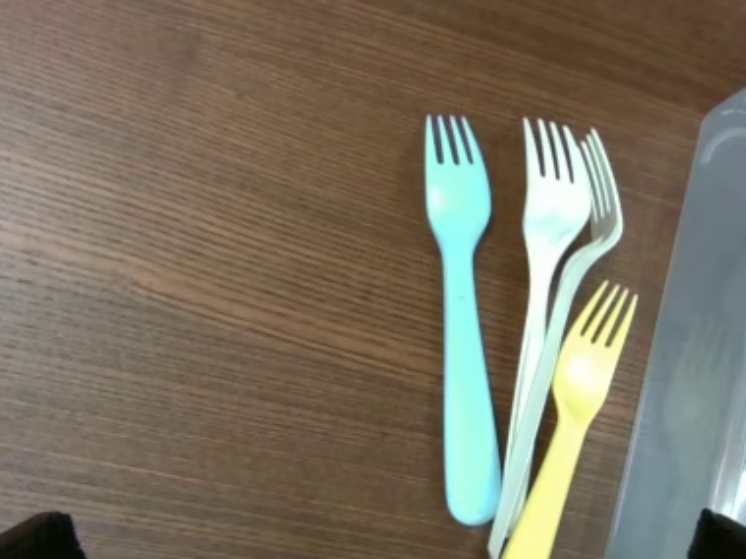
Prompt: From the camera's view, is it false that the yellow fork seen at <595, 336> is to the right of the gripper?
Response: No

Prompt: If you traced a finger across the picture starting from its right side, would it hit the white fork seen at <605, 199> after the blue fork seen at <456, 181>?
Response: No

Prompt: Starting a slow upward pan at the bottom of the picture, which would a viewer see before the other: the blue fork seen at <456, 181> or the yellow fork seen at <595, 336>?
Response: The yellow fork

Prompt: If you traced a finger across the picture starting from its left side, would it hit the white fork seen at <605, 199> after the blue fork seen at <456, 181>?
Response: Yes

